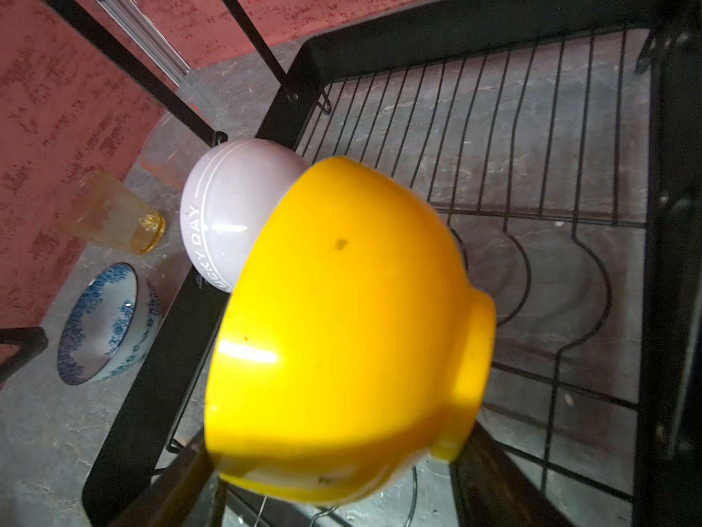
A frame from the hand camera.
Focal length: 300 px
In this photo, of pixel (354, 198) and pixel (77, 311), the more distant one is pixel (77, 311).
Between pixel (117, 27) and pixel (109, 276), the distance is 50.8 cm.
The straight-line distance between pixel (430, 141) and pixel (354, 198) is 21.8 cm.
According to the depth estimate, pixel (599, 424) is 16.3 cm from the camera.
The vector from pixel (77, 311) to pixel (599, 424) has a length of 46.3 cm.
